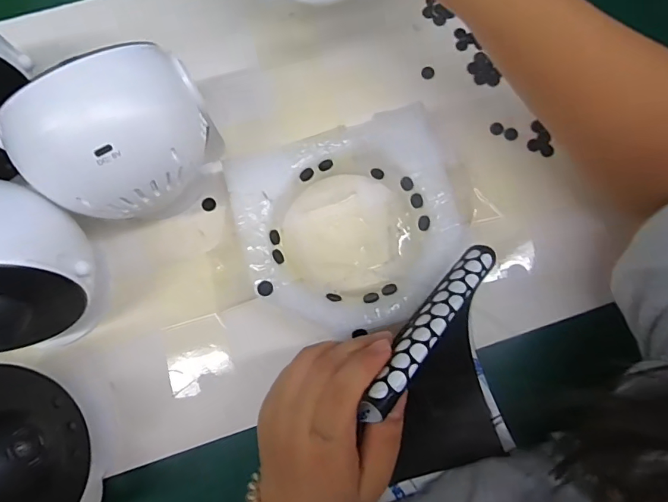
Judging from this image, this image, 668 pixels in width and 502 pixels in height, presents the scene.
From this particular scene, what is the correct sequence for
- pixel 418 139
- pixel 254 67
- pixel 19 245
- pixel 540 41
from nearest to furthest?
pixel 19 245 < pixel 540 41 < pixel 418 139 < pixel 254 67

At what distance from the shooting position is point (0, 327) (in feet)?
0.82

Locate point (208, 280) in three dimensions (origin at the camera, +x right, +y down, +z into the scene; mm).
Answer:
(-91, 21, 330)

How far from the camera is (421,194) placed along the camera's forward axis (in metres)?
0.31

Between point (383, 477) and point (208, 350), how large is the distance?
15.1cm

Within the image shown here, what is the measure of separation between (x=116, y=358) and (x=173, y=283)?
6.4 cm

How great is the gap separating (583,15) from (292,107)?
20.4cm

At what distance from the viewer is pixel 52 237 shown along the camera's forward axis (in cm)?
25.0

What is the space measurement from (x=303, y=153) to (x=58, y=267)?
16.0 cm

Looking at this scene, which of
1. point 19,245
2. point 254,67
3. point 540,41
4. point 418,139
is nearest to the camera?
point 19,245

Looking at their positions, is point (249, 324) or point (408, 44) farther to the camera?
point (408, 44)

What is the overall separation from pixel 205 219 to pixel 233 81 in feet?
0.36

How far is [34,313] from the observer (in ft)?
0.86

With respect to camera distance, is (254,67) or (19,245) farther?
(254,67)

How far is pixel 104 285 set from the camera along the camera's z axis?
0.33m

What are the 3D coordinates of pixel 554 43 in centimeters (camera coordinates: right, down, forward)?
(12.5, -11.8, 26.0)

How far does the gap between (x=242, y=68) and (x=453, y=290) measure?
237mm

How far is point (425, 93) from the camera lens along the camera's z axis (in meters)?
0.36

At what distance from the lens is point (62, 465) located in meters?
0.26

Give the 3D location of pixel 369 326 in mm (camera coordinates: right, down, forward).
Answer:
(23, 48, 295)

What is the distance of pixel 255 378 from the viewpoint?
1.058 ft

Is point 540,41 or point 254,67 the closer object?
point 540,41

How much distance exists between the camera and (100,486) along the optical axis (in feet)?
1.00
